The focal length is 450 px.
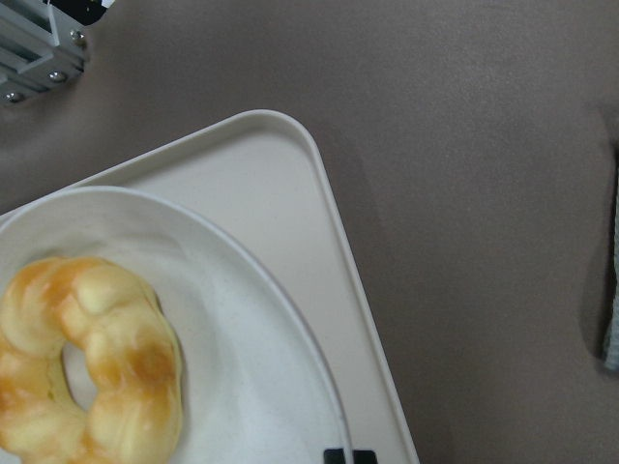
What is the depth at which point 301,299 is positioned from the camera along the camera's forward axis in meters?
0.224

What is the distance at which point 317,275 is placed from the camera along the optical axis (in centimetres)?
22.4

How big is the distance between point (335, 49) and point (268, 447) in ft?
0.622

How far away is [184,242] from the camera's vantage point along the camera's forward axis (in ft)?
0.563

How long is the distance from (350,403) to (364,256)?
0.233ft

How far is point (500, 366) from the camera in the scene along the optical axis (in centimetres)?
20.1

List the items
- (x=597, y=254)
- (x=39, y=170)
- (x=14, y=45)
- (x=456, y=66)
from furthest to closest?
1. (x=39, y=170)
2. (x=14, y=45)
3. (x=456, y=66)
4. (x=597, y=254)

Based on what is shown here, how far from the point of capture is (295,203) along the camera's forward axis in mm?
231

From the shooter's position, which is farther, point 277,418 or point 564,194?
point 564,194

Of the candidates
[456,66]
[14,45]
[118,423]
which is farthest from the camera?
[14,45]

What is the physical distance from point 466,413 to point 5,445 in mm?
195

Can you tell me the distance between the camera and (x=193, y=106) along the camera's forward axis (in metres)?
0.252

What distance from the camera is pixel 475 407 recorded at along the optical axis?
0.203 m

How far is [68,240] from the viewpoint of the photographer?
7.17 inches

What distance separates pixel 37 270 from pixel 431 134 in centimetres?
18.3

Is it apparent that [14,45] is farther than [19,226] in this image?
Yes

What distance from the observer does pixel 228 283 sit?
171mm

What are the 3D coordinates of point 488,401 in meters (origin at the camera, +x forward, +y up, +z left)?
(0.202, -0.077, -0.080)

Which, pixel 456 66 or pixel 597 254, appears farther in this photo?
pixel 456 66

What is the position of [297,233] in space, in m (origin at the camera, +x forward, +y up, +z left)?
(0.229, -0.001, 0.007)

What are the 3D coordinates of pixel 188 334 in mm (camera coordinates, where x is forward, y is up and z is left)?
(184, -43, 50)

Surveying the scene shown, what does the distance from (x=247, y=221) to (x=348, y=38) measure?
10.9cm

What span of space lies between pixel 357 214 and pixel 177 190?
101 mm
